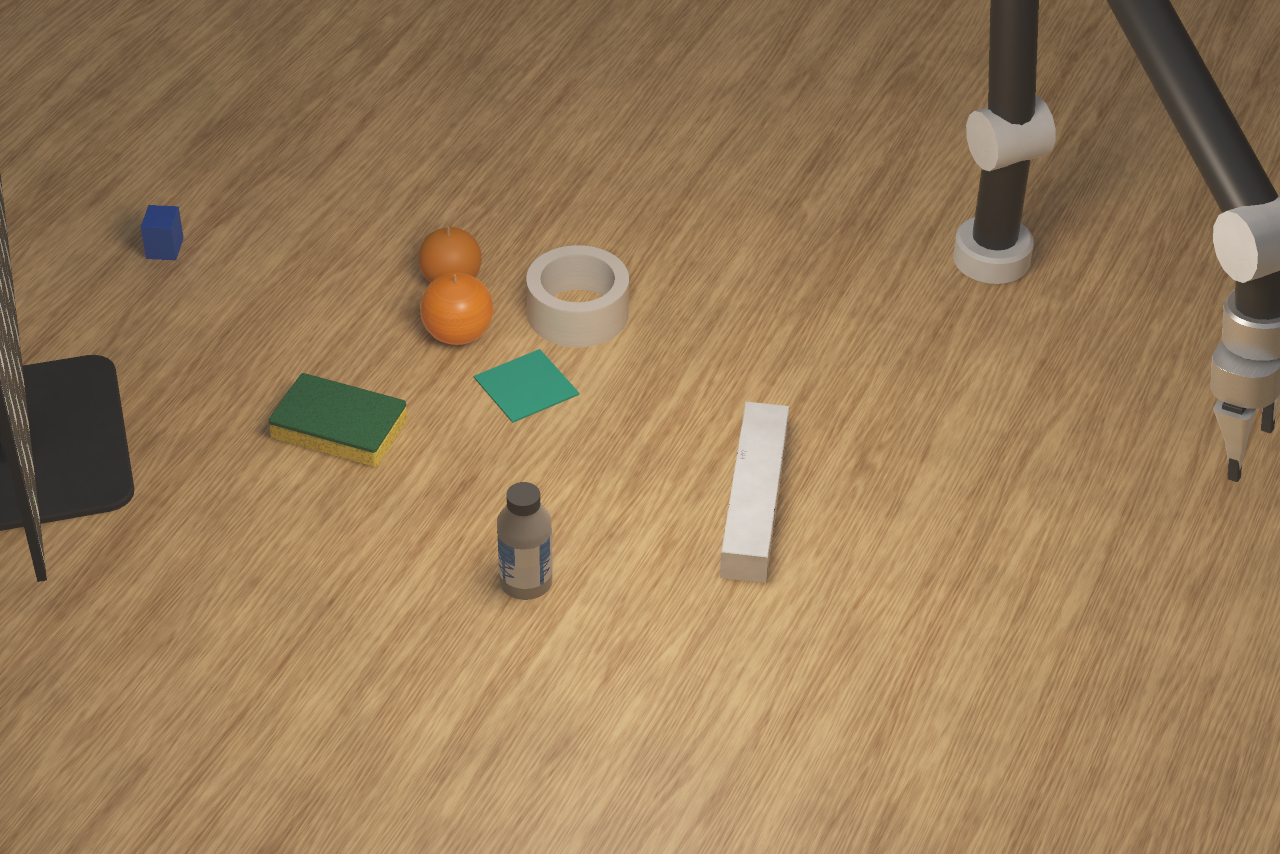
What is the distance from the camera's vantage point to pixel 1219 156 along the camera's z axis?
199.5 centimetres

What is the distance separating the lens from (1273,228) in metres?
1.953

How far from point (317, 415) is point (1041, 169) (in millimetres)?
876

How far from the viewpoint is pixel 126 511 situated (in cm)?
221.4

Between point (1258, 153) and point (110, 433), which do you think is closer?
point (110, 433)

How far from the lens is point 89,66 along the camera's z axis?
2732 millimetres

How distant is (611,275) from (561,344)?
9.1cm

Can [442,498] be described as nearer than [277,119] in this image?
Yes

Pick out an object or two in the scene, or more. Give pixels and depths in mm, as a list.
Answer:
- bottle (524, 543): 2088 mm
- sponge (338, 419): 2271 mm

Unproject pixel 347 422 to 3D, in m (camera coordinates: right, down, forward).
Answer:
(-0.283, -0.004, 2.269)

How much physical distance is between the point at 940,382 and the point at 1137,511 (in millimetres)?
247

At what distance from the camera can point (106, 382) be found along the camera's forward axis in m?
2.328

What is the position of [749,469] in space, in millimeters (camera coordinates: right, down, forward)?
(103, 40, 2214)

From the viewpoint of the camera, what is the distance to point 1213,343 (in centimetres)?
240.5

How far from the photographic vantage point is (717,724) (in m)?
2.038

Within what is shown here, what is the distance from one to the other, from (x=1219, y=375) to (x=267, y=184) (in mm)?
1083

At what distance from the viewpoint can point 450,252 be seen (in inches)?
94.87

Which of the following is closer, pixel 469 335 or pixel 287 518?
pixel 287 518
